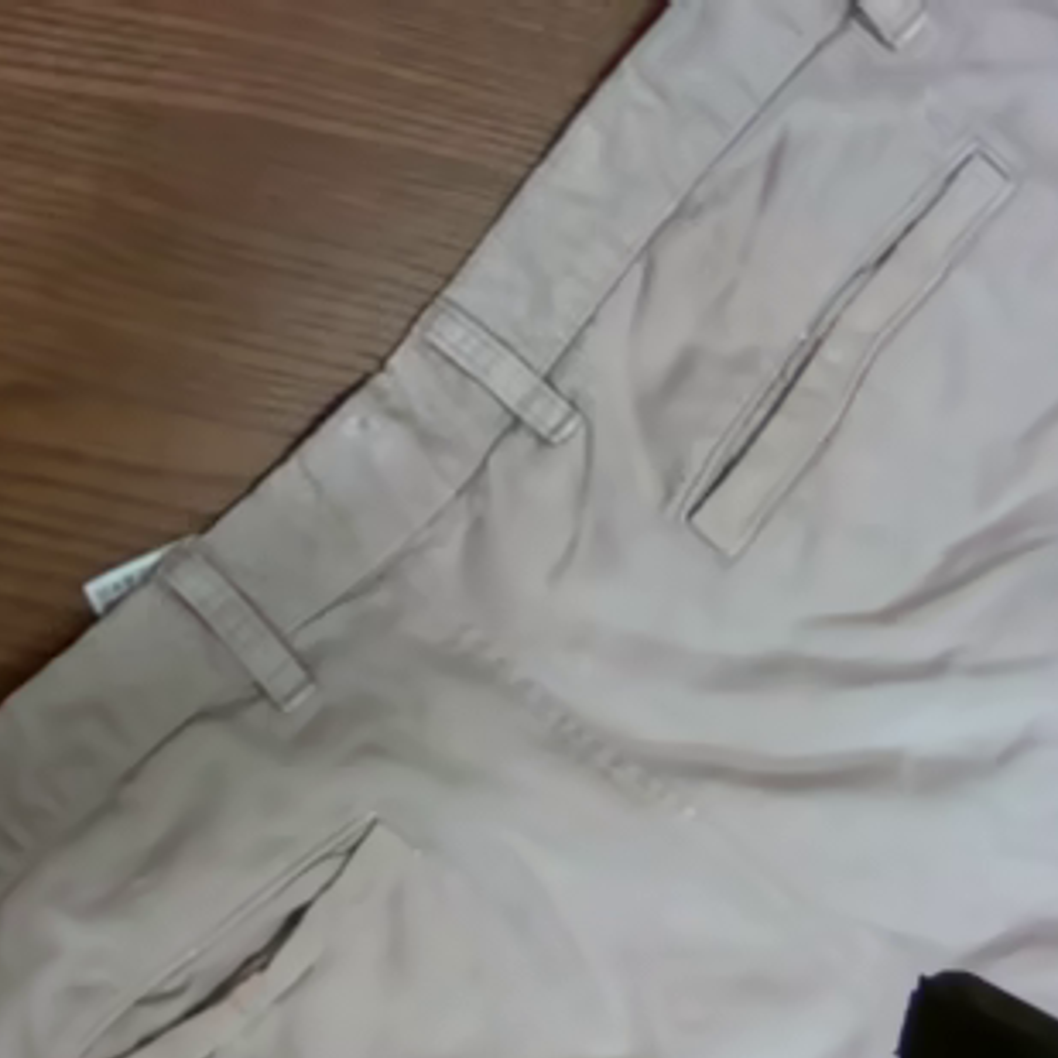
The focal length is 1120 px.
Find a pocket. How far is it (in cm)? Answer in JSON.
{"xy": [775, 439], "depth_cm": 33.7}
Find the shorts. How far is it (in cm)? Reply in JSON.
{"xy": [823, 631], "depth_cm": 34.5}
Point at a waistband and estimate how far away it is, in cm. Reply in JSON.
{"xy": [190, 648], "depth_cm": 32.8}
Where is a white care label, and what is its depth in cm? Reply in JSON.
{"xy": [114, 583], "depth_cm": 32.4}
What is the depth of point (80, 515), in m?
0.321
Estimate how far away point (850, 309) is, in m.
0.335
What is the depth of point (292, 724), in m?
0.333
